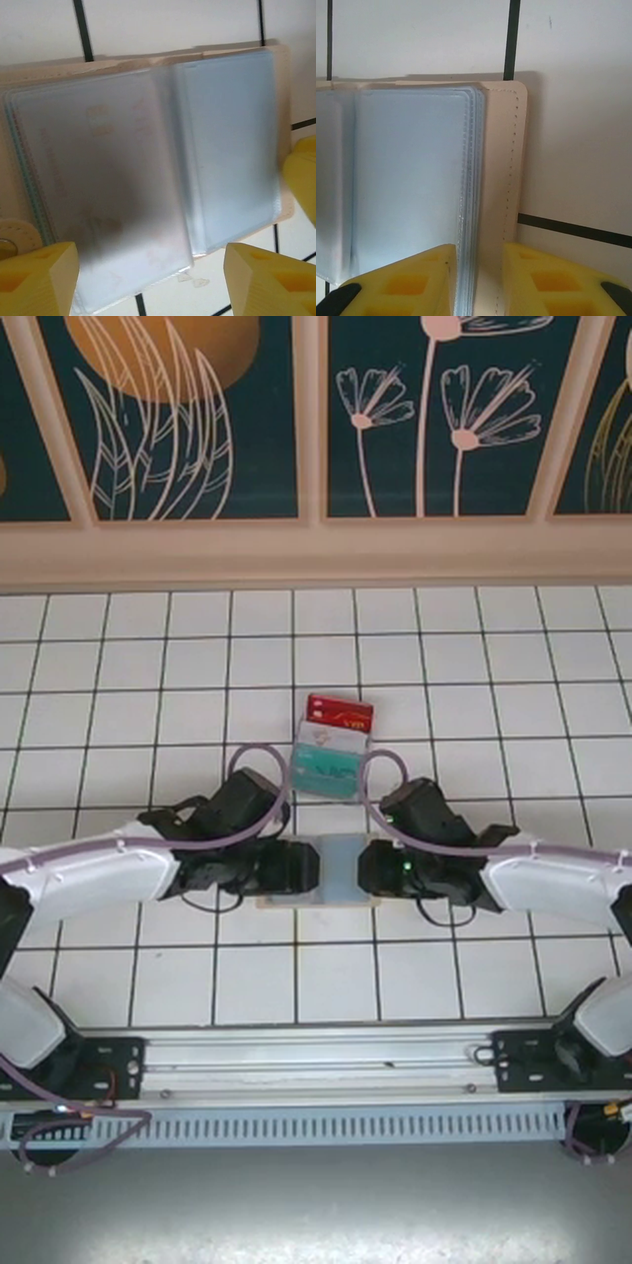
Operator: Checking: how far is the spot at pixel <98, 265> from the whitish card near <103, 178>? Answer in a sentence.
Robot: The distance from the spot at pixel <98, 265> to the whitish card near <103, 178> is 3.8cm.
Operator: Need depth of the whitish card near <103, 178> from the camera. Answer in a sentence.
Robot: Relative to the camera, the whitish card near <103, 178> sits at a depth of 10.5cm.
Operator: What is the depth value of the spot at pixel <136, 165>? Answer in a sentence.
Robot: From the viewpoint of this photo, the spot at pixel <136, 165> is 11.1cm away.
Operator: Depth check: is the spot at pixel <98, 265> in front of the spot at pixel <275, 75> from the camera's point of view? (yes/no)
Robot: yes
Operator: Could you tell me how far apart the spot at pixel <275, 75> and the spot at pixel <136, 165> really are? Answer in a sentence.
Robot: Between the spot at pixel <275, 75> and the spot at pixel <136, 165>, the distance is 9.9cm.
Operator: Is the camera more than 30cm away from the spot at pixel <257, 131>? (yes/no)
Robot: no
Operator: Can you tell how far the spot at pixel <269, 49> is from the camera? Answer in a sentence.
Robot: The z-distance from the camera to the spot at pixel <269, 49> is 14.7cm.
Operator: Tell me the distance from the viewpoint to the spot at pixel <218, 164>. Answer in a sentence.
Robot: The distance between the lens and the spot at pixel <218, 164> is 13.2cm.
